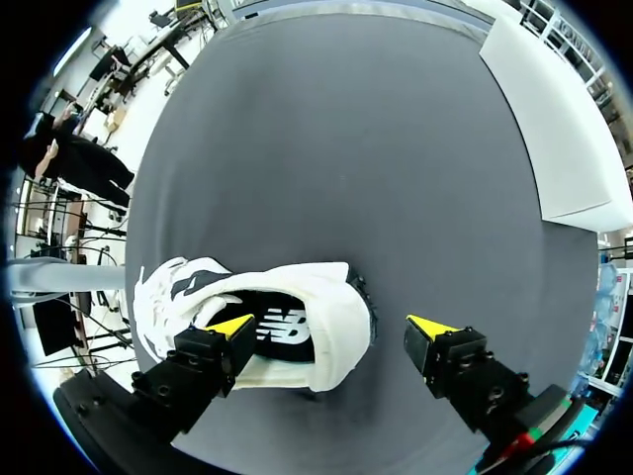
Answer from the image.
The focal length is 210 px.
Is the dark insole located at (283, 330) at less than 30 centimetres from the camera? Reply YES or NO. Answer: YES
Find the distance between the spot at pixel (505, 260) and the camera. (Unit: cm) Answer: 18.2 centimetres
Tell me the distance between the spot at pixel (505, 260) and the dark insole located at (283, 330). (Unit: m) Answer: 0.252 metres
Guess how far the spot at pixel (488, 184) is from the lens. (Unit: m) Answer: 0.191 metres
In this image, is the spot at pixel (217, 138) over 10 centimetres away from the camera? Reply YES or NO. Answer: YES
